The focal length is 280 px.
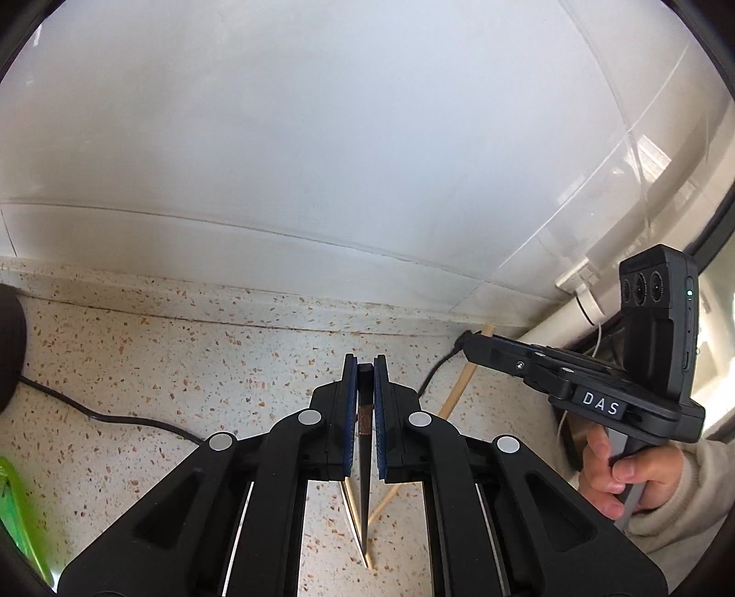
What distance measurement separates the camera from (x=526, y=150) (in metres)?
0.207

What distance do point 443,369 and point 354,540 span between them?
29.6cm

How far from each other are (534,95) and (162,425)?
45.9 centimetres

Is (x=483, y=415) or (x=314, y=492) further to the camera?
(x=483, y=415)

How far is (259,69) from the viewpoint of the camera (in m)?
0.126

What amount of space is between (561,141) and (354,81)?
0.689 feet

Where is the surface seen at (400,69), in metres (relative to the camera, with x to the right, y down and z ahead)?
(0.027, -0.161, 0.145)

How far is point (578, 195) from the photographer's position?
0.256 m

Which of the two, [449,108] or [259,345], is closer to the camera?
[449,108]

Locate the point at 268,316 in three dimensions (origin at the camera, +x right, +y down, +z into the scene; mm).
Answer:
(-111, 17, 322)

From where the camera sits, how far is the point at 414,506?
0.270 m

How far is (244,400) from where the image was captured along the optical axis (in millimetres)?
269

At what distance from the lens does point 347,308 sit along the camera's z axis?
350 mm

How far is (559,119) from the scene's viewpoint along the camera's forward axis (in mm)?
176

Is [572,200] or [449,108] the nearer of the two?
[449,108]

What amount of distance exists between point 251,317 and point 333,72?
10.55 inches

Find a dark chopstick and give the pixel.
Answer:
(364,459)

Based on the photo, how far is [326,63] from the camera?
0.134 metres
